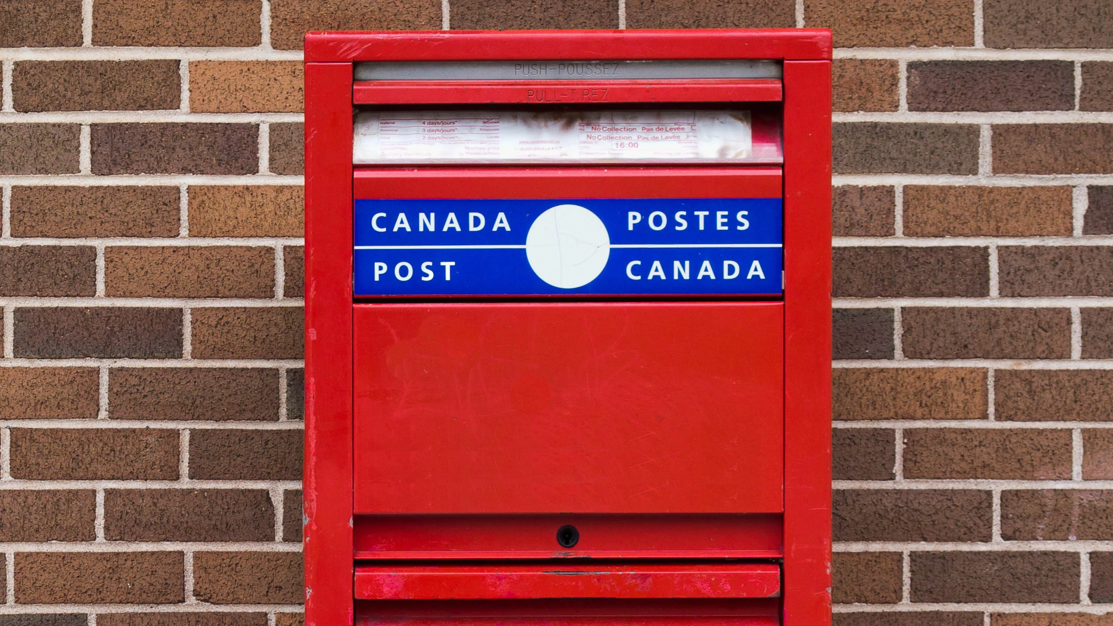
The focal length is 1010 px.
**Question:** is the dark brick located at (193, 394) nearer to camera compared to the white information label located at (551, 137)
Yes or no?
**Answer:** no

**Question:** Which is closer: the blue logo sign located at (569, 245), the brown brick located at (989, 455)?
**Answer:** the blue logo sign

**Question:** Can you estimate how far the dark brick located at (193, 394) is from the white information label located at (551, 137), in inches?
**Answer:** about 23.2 inches

